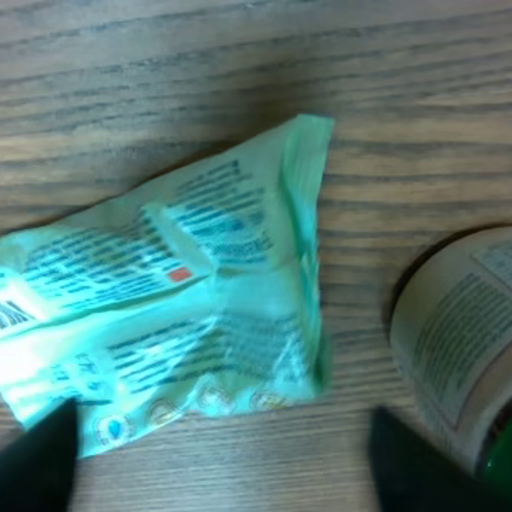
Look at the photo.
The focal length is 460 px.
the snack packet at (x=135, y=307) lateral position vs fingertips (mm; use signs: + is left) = 25
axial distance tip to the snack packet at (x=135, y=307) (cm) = 3.5
